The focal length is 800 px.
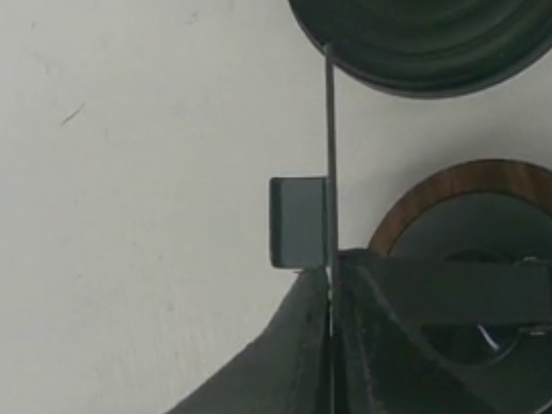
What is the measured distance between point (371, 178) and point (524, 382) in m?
0.088

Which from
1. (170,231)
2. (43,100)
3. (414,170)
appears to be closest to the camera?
(414,170)

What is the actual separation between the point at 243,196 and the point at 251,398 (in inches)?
8.36

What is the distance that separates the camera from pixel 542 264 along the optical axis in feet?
0.718

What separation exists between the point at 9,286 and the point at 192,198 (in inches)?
3.76

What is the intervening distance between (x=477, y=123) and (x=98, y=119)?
0.511 ft

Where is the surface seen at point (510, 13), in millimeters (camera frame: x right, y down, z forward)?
(75, -62, 246)

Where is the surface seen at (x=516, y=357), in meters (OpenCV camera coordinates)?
(0.071, 0.044, 0.229)

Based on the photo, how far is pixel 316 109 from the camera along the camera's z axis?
0.946 feet

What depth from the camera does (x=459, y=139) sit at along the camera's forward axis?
0.264 metres

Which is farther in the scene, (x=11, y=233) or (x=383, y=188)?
(x=11, y=233)

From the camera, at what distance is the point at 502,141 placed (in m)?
0.257

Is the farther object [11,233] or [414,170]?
[11,233]

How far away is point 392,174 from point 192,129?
8.3cm

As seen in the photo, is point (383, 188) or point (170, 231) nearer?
point (383, 188)

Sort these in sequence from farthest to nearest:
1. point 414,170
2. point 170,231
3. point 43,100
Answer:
1. point 43,100
2. point 170,231
3. point 414,170

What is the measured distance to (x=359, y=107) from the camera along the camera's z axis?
11.07 inches

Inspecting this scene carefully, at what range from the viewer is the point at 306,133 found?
28.9 centimetres

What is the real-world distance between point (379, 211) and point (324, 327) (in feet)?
0.543

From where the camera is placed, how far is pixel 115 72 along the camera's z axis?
329mm

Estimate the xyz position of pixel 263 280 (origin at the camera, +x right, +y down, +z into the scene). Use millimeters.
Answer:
(-4, 27, 292)

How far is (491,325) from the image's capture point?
228mm

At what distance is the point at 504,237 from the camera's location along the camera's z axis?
0.241 m
